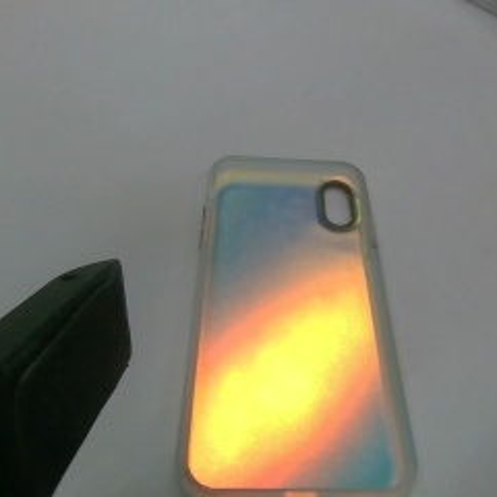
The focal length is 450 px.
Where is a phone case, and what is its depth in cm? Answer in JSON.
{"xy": [297, 332], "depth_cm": 17.5}
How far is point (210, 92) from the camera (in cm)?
26.2
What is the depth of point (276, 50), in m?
0.300
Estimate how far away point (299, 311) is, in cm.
18.0
